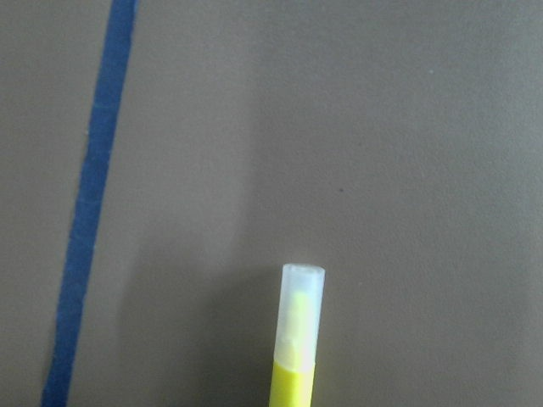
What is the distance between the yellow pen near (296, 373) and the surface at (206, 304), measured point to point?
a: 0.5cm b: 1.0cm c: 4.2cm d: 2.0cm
c
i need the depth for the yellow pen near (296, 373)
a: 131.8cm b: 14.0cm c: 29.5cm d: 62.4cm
b
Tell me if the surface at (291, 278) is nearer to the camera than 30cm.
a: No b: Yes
b
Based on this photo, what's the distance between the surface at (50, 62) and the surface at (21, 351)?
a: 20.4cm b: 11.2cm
b
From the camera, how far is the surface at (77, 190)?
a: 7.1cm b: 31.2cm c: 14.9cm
c
